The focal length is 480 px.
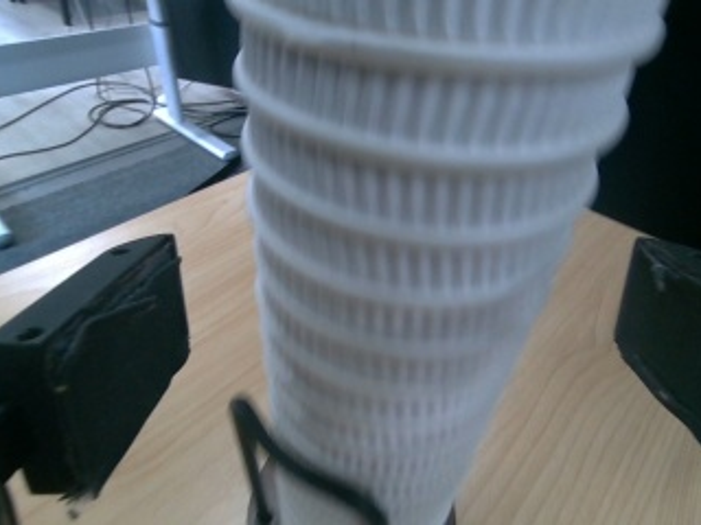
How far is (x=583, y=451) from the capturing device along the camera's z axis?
0.287 m

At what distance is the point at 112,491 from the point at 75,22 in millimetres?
2608

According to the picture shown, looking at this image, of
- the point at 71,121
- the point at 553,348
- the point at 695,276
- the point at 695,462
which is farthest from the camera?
the point at 71,121

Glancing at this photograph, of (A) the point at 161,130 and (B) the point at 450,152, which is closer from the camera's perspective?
(B) the point at 450,152

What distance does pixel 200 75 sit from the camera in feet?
6.648

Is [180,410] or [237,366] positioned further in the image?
[237,366]

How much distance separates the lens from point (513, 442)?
0.951 feet

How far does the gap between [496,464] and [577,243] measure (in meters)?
0.258

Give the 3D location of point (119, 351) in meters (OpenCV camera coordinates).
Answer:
(-0.035, 0.014, 0.074)

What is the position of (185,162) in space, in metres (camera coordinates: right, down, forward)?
(-0.584, -0.354, 1.713)

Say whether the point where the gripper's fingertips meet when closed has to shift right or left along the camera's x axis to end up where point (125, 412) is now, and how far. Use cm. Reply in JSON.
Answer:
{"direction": "left", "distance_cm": 5.0}

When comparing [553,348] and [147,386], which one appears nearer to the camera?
[147,386]

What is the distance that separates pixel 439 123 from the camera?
0.084m

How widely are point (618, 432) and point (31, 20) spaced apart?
8.964 feet

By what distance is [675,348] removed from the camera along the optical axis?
74 mm

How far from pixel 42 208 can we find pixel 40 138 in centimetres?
46.3

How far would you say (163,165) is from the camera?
1688 mm

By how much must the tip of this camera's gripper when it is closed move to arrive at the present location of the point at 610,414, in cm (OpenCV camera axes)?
(15.9, 10.0, 19.7)

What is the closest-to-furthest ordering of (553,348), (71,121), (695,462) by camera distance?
(695,462) < (553,348) < (71,121)

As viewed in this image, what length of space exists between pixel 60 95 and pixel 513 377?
231.0cm

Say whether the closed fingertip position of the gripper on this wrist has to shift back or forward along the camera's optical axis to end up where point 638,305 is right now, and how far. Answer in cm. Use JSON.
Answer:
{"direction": "back", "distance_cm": 3.0}

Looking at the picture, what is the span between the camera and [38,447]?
66 millimetres

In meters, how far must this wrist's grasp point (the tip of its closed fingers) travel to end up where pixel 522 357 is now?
0.264

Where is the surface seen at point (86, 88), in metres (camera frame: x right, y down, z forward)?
(-1.149, -0.760, 2.115)

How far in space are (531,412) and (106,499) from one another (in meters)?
0.255

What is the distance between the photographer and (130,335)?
76 millimetres

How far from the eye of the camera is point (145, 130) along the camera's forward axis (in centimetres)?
186.8
